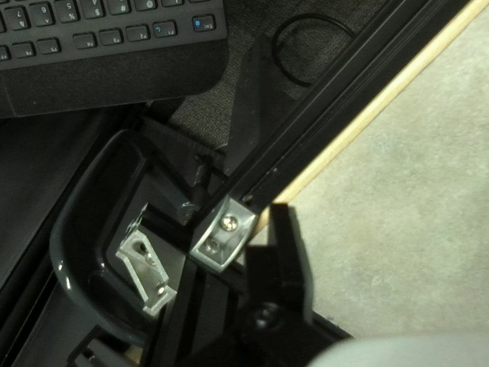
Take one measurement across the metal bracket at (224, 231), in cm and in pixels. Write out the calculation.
Real span ≈ 3.5 cm
Edges: (202, 263), (243, 205)
Span in pixels = sqrt((243 - 202)^2 + (263 - 205)^2) = 71 px
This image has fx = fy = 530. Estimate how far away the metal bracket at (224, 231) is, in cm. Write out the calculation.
Distance from the camera = focal length * real span / span in pixels = 530 * 3.5 / 71 = 26.1 cm
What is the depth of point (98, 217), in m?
0.30
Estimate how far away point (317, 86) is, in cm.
23.4
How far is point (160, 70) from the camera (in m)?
0.40
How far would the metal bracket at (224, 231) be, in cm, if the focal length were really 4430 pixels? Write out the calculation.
Distance from the camera = focal length * real span / span in pixels = 4430 * 3.5 / 71 = 218.4 cm
